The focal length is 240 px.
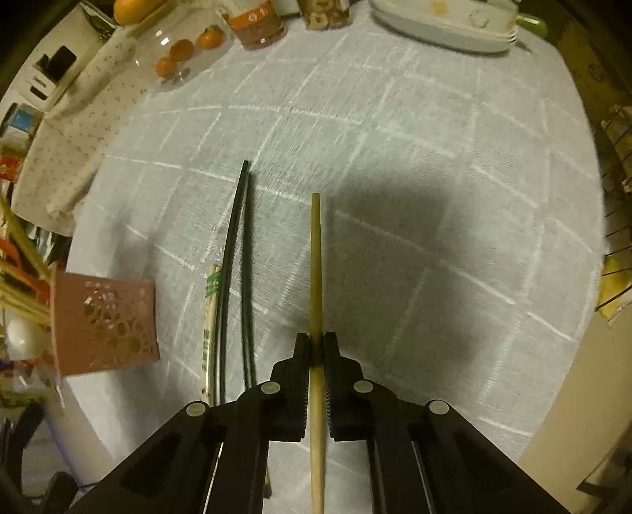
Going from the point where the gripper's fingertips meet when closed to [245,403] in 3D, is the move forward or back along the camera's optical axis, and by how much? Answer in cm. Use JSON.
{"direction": "back", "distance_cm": 6.0}

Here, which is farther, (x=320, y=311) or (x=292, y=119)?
(x=292, y=119)

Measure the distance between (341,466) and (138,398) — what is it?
205 millimetres

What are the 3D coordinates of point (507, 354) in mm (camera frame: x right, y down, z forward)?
(116, 46, 110)

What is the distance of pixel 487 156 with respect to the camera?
121mm

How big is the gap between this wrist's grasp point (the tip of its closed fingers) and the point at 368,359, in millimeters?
29

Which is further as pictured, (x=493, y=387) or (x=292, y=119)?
(x=292, y=119)

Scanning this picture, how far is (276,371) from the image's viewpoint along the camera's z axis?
91 millimetres

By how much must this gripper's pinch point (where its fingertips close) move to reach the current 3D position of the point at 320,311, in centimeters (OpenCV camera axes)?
(0.0, -1.9, 0.1)

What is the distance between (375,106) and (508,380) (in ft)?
0.687

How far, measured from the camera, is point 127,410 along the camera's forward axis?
0.179 m

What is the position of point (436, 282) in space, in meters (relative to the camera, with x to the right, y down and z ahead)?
(0.067, 0.002, 0.126)

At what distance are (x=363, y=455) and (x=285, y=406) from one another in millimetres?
97

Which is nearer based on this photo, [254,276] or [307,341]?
[307,341]

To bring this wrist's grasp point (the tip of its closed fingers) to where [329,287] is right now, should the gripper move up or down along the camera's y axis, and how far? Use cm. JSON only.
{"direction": "up", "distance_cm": 3.1}

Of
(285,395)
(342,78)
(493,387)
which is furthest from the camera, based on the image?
(342,78)

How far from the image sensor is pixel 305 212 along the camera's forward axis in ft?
0.485

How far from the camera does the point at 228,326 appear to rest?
0.502ft

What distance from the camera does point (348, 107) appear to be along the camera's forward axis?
0.148 meters

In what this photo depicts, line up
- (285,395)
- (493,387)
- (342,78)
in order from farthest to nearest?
(342,78), (493,387), (285,395)

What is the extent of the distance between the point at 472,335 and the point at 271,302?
0.405 feet

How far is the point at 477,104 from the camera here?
0.123 meters

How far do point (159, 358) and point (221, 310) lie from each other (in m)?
0.086

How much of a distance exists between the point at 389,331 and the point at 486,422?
0.312 ft

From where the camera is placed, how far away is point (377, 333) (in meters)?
0.131

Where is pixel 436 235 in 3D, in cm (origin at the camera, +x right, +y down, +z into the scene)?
(6.9, -2.5, 12.8)

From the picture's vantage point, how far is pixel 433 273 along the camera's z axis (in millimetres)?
127
